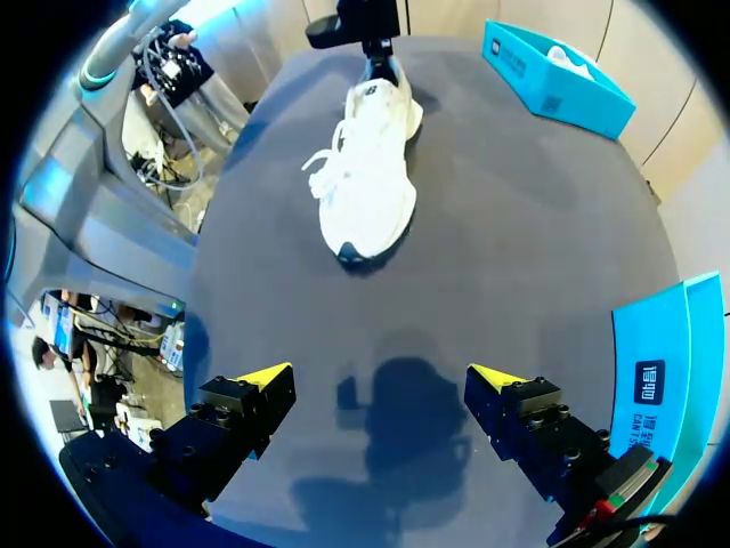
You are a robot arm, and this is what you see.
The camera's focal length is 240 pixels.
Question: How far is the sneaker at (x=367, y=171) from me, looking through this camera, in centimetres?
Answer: 23.0 centimetres.

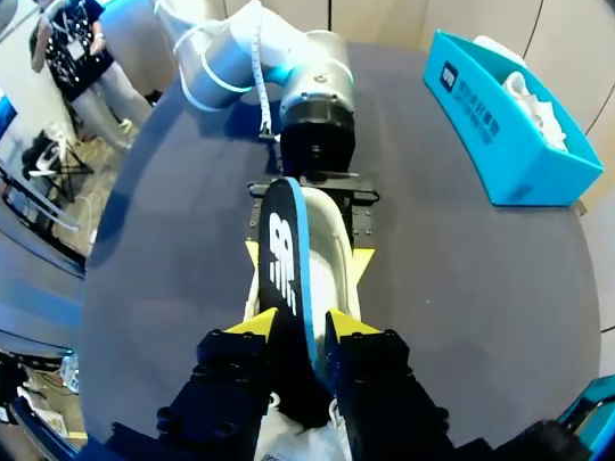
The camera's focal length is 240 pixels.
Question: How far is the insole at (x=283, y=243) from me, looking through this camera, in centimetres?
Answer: 12.7 centimetres.

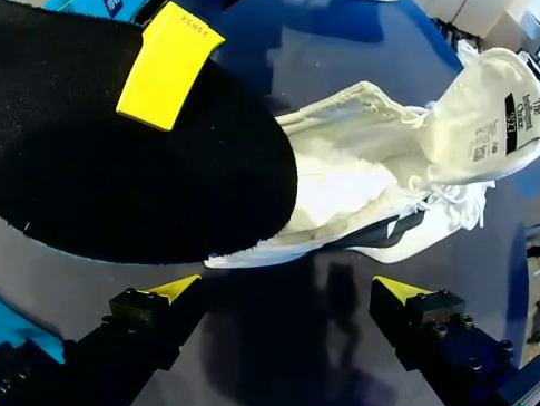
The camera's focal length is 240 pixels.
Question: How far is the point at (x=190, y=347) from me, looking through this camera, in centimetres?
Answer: 17.4 centimetres.

